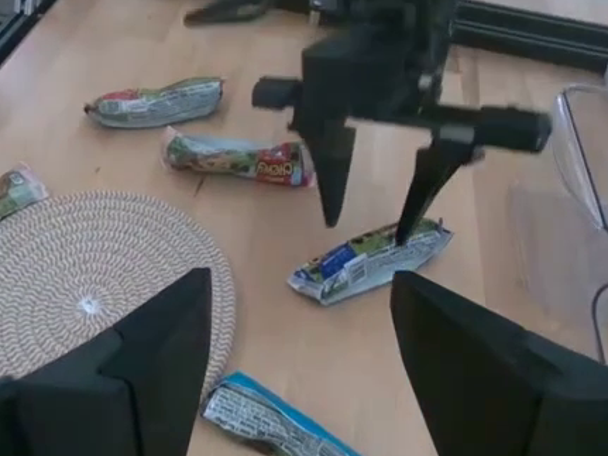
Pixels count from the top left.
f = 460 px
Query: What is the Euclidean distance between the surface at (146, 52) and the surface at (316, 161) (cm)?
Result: approx 27.3 centimeters
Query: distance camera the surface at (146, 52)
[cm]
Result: Somewhere near 46.9 centimeters.
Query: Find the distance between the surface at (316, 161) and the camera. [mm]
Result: Maybe 314 millimeters.
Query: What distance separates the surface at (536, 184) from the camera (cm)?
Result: About 44.9 centimeters.
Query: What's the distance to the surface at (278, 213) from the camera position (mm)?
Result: About 378 millimeters from the camera.
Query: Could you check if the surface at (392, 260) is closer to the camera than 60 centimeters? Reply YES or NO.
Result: YES.
